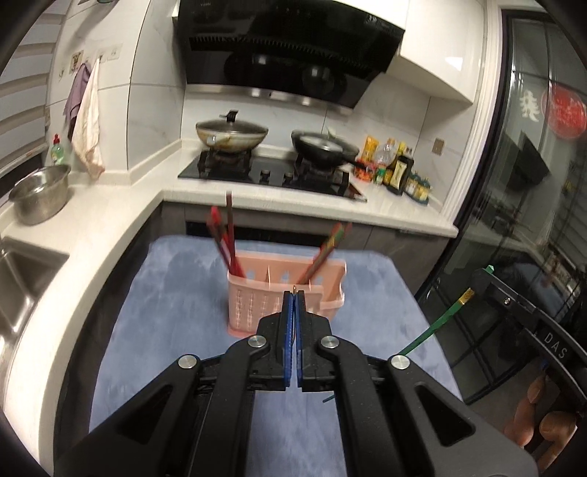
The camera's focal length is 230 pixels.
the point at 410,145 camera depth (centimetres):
127
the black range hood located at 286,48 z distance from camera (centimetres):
72
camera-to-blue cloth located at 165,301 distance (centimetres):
39
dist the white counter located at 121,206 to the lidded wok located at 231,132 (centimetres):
49
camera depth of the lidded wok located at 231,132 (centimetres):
78
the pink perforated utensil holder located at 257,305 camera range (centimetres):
33
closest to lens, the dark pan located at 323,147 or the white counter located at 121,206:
white counter
